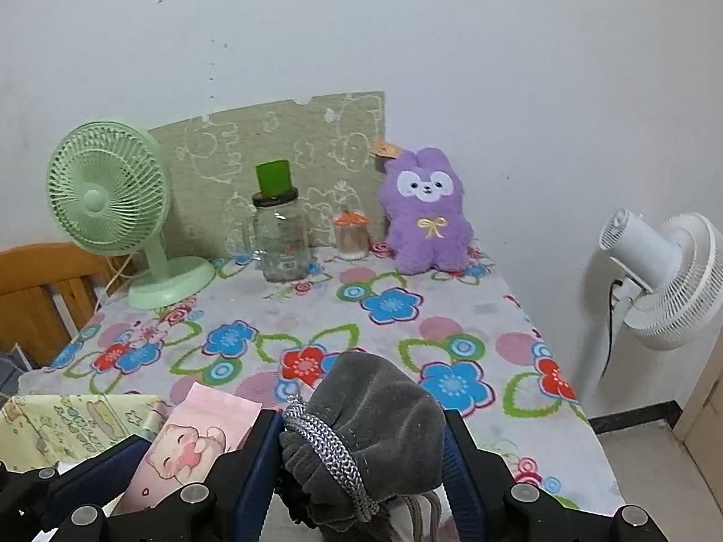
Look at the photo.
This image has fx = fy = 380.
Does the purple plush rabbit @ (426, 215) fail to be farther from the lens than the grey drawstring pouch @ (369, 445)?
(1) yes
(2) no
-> 2
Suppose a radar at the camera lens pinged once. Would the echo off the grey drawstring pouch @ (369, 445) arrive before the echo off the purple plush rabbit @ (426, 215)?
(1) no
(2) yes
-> 2
